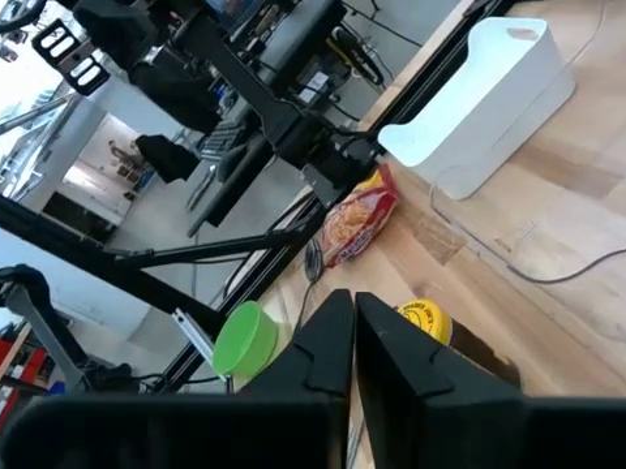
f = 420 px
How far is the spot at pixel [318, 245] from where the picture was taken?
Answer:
About 678 mm.
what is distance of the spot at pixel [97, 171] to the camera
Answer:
I'd say 4380 mm.
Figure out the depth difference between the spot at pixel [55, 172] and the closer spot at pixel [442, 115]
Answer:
About 3638 mm further away.
